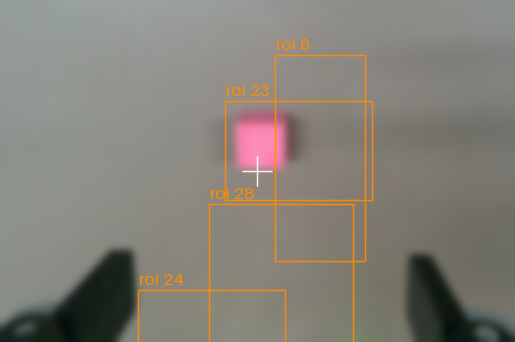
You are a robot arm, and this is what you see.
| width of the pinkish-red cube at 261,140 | 6.4 cm. |
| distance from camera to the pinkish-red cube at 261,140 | 58.1 cm. |
